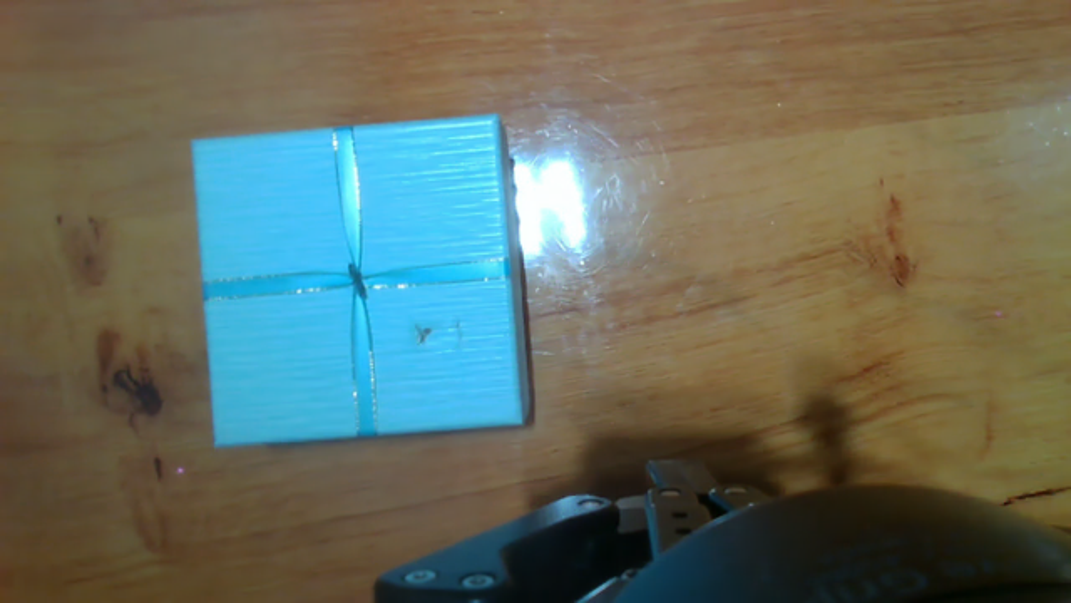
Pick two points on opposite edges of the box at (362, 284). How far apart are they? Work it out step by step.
True span: about 14.7 cm
Endpoints: (351, 128), (374, 433)
Span in pixels = sqrt((374 - 351)^2 + (433 - 128)^2) = 306 px
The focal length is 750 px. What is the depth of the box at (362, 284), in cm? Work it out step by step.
Distance = focal length * true span / span in pixels = 750 * 14.7 / 306 = 36.0 cm
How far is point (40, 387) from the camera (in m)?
0.45
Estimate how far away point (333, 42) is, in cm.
44.4
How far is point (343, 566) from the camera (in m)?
0.44
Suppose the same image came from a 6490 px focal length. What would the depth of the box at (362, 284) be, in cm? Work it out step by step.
Distance = focal length * true span / span in pixels = 6490 * 14.7 / 306 = 311.8 cm
